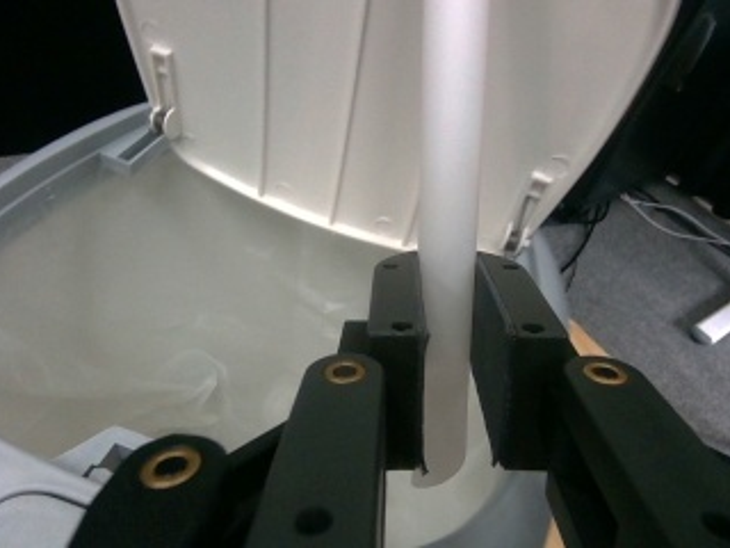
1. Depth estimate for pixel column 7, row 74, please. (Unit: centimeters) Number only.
106.3
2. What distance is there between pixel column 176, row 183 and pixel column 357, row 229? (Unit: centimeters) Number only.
8.7
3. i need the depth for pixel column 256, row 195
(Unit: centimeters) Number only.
21.5
